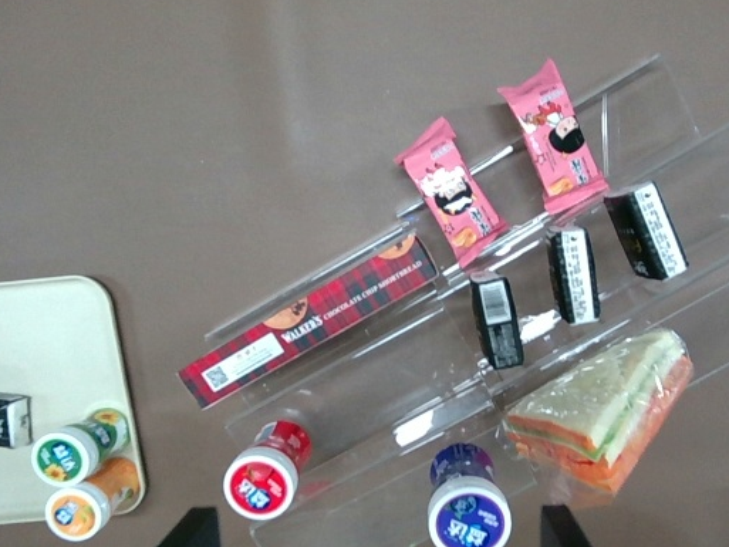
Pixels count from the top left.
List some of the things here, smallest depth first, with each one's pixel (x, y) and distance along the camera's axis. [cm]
- wrapped sandwich: [594, 421]; 32.9 cm
- small black box: [641, 220]; 41.2 cm
- small black box: [573, 274]; 42.1 cm
- white bottle red cap: [262, 483]; 42.4 cm
- small black box: [493, 307]; 42.5 cm
- red plaid cookie box: [333, 309]; 46.0 cm
- pink snack packet: [543, 107]; 47.1 cm
- pink snack packet: [441, 175]; 48.3 cm
- white bottle green cap: [66, 456]; 51.4 cm
- white bottle orange cap: [78, 512]; 52.2 cm

